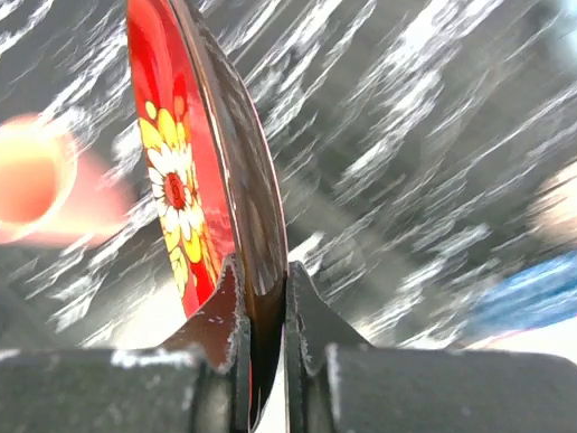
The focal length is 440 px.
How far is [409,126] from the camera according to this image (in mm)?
440

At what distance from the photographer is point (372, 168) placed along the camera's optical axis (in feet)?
1.421

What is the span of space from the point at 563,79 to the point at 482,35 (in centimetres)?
9.1

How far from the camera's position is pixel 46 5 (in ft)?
1.632

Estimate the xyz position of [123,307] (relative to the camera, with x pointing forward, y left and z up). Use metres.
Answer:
(0.419, 0.160, -0.088)

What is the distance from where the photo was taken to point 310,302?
101mm

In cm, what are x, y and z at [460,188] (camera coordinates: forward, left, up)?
(42.4, -16.4, 2.7)

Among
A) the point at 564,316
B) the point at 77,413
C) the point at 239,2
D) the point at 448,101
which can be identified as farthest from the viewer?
the point at 239,2

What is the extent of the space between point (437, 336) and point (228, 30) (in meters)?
0.378

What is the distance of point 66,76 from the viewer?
47.6 cm

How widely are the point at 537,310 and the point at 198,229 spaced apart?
13.25 inches

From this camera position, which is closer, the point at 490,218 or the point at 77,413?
the point at 77,413

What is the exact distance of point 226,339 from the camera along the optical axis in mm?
80

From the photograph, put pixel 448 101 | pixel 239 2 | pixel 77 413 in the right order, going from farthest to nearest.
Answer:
pixel 239 2, pixel 448 101, pixel 77 413

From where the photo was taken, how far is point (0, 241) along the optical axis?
17.37 inches

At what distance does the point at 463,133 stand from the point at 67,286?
420 millimetres

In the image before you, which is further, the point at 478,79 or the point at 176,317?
the point at 478,79

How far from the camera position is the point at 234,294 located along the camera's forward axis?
107mm

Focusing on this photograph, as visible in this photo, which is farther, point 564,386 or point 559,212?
point 559,212

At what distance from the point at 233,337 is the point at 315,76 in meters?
0.413

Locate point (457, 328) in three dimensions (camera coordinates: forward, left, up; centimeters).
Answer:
(39.7, -15.2, -10.0)

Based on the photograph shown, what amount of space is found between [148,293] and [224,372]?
15.12 inches

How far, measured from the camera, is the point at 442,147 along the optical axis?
0.433 m
